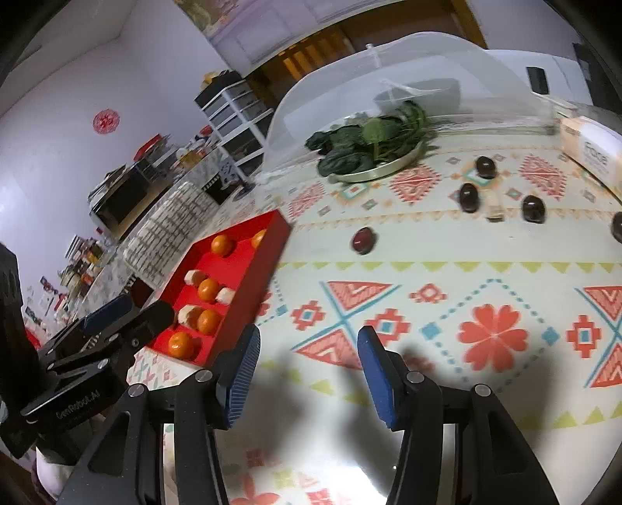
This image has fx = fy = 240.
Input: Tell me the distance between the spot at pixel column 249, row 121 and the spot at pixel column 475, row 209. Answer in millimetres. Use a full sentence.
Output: The distance from the spot at pixel column 249, row 121 to the spot at pixel column 475, row 209 is 1511 millimetres.
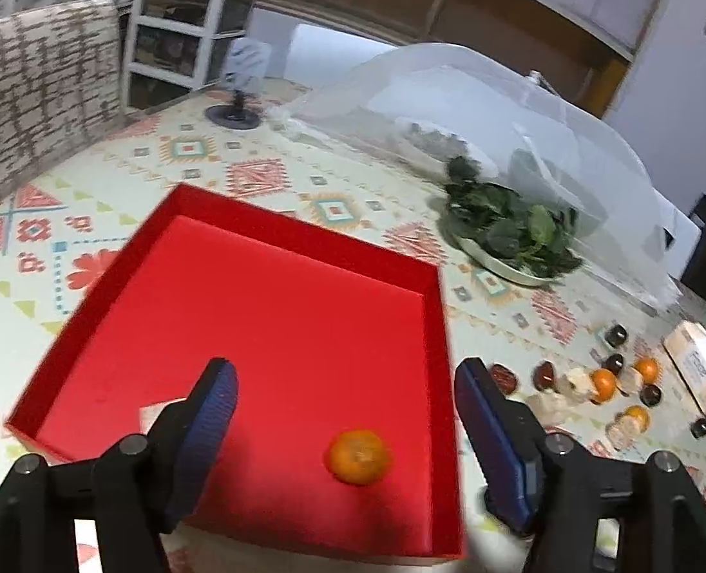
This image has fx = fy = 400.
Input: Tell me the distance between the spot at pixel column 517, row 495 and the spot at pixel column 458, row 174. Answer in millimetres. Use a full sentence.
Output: The distance from the spot at pixel column 517, row 495 to the spot at pixel column 458, row 174 is 431 millimetres.
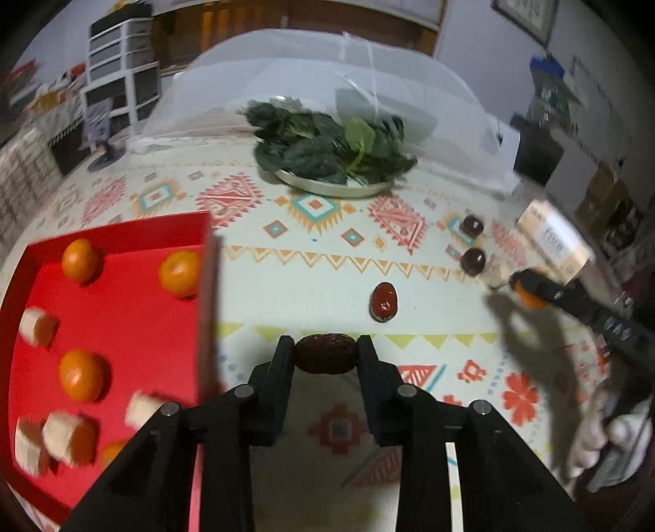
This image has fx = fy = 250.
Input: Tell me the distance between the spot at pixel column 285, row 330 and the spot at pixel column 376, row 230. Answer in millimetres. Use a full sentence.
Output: The distance from the spot at pixel column 285, row 330 to the spot at pixel column 376, row 230 is 140 millimetres.
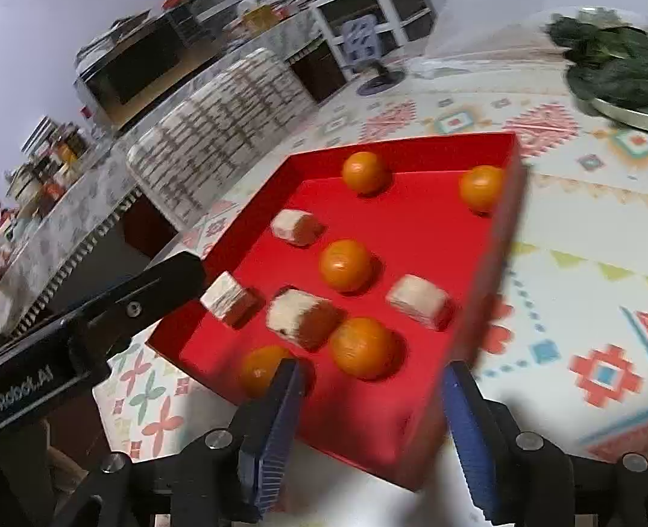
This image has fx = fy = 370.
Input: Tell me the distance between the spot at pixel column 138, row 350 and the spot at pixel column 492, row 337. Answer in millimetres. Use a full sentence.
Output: The distance from the spot at pixel column 138, row 350 to the spot at pixel column 492, row 337 is 337 millimetres.
